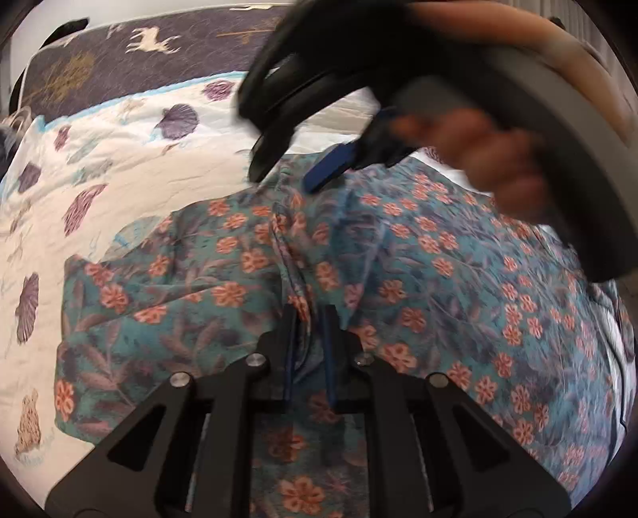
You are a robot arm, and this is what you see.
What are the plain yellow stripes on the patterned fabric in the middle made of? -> It has no yellow stripes; it has a floral print.
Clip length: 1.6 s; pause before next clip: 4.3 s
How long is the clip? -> 1.6 s
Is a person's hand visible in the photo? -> Yes, at the upper right.
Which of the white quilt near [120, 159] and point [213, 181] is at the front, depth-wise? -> point [213, 181]
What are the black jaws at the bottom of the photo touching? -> They are pinching a fold of the flower-patterned cloth.
